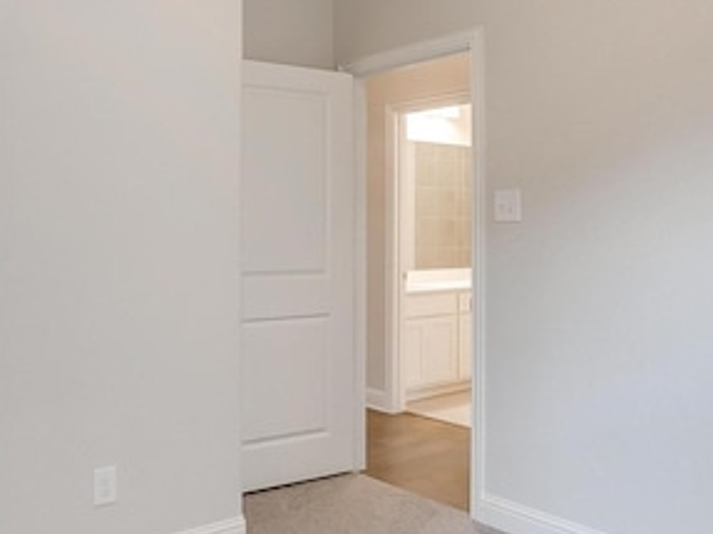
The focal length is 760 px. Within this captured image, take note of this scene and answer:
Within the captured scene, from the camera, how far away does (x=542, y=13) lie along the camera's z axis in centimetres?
302

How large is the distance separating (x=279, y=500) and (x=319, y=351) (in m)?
0.73

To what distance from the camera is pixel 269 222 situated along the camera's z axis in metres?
3.62

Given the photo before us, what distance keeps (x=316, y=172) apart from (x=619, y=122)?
59.3 inches

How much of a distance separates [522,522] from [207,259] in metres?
1.65

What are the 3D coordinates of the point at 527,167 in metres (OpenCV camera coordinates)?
(0.68, -0.40, 3.10)

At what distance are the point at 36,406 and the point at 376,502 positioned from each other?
167cm

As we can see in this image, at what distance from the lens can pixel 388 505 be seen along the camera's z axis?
3.49m

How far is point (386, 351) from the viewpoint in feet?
17.3

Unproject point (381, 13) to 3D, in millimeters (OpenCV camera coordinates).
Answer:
(115, -1258, 3737)

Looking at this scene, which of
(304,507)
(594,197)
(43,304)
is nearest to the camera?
(43,304)

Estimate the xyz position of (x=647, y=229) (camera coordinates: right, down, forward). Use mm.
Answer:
(1011, -136, 2737)

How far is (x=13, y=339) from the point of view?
2.39 metres

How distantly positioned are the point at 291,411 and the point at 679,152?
2.09 m

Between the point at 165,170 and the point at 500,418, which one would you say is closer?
the point at 165,170

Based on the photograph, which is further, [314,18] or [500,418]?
[314,18]

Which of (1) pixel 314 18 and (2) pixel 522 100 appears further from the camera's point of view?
(1) pixel 314 18

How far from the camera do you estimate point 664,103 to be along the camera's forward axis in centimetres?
267

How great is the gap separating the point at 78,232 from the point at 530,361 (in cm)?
182

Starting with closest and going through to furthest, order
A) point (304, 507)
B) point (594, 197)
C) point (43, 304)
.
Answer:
1. point (43, 304)
2. point (594, 197)
3. point (304, 507)

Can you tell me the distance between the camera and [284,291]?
3687mm

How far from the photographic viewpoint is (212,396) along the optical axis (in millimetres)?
2906

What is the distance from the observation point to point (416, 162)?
5.85 metres
